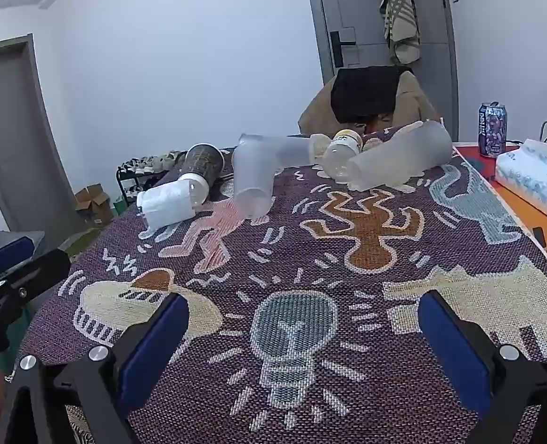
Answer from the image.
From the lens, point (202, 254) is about 15.0 in away.
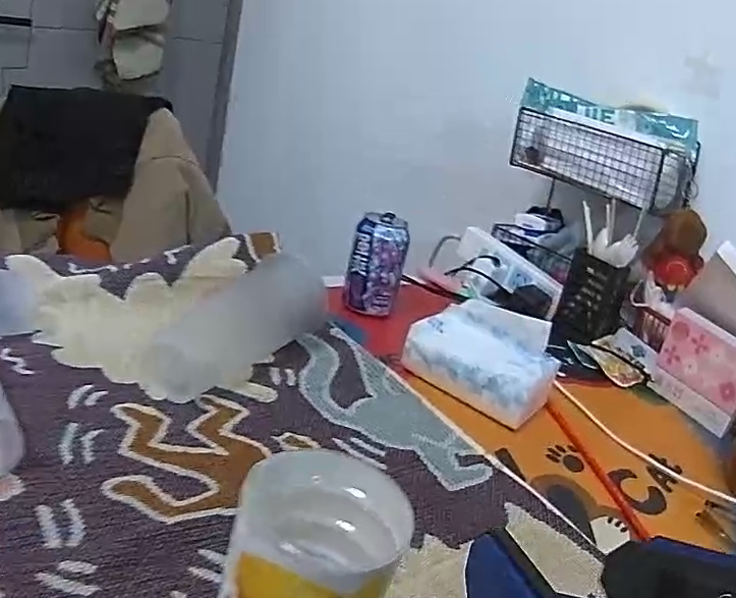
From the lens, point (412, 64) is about 53.3 in away.
